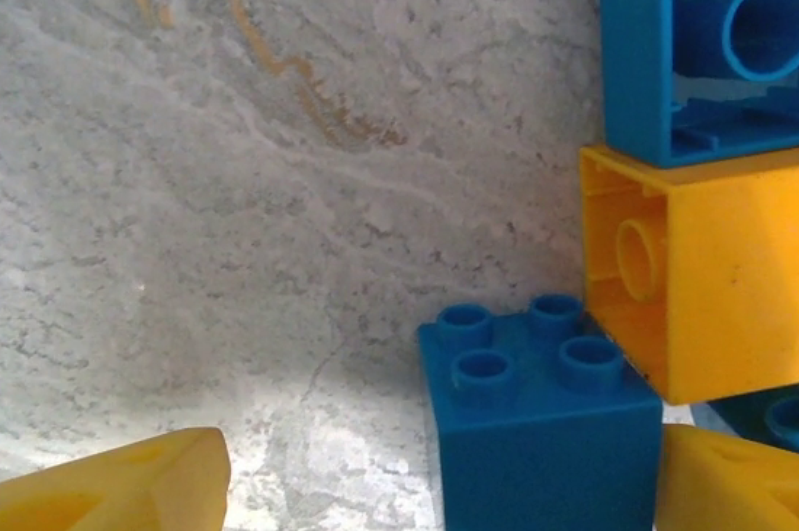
With pixel x increasing to the right, is the image centre's x minus the blue two-by-two lego at x=544, y=447's x-coordinate negative or positive?

negative

For someone looking through this camera's viewfinder, is the blue two-by-two lego at x=544, y=447 on their right or left?

right

Would turning the camera to the left make the orange-yellow lego at x=740, y=273 drift toward the edge of the frame?

yes

Going from the top of the image toward the bottom, which do you get to later: the orange-yellow lego at x=740, y=273 or the blue two-by-two lego at x=544, y=447?

the blue two-by-two lego

